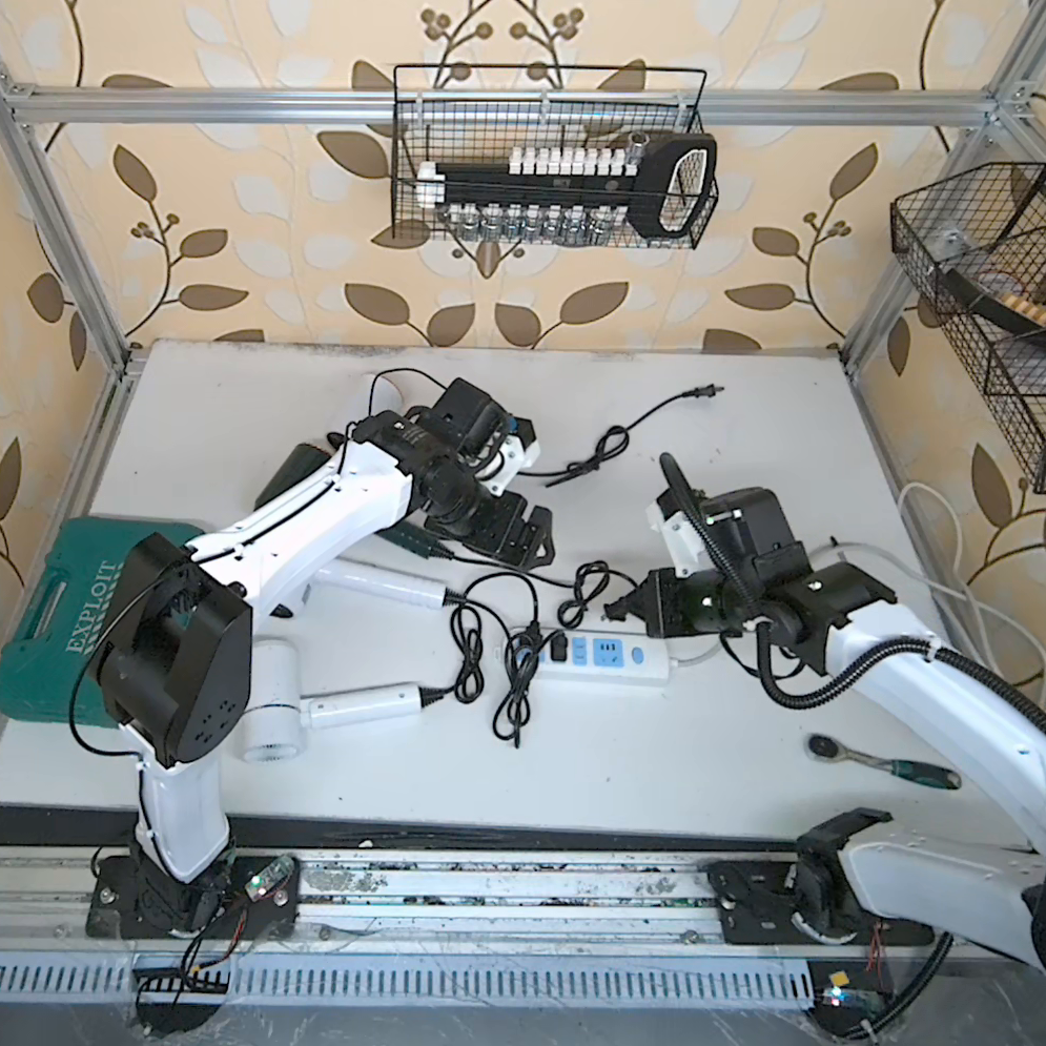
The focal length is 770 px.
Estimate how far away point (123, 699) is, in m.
0.50
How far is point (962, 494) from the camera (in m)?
1.01
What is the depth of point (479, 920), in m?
0.75
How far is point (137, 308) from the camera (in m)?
1.21
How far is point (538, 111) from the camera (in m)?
0.92
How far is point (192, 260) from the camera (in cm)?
113.0
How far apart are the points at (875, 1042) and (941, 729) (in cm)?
39.4
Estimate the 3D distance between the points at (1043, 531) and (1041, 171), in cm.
40.0
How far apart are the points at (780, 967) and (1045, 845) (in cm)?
38.0
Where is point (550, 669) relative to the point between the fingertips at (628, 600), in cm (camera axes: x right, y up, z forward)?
-8.1, -8.4, 2.8
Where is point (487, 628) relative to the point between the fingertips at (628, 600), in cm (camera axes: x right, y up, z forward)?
-14.9, -5.2, 8.6
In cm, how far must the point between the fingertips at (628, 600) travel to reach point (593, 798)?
20.6
